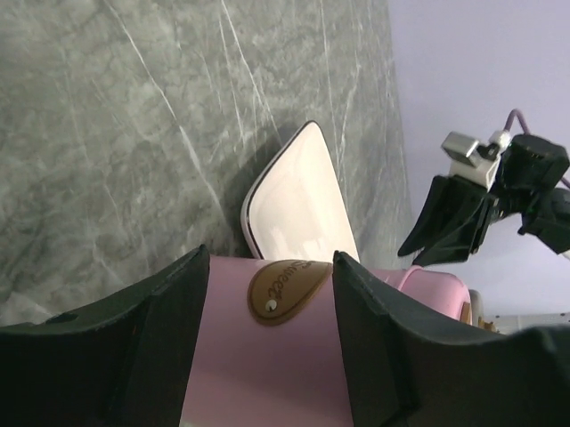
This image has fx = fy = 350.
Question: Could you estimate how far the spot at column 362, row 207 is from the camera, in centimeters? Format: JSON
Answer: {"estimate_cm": 54.7}

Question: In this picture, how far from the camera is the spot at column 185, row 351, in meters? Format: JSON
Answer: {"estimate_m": 0.117}

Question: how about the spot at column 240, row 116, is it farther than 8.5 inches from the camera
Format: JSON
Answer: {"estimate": true}

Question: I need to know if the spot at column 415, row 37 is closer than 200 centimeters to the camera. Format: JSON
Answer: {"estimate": true}

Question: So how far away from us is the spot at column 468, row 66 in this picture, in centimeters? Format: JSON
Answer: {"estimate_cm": 72.2}

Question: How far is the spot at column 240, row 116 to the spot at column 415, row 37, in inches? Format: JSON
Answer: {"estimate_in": 24.9}

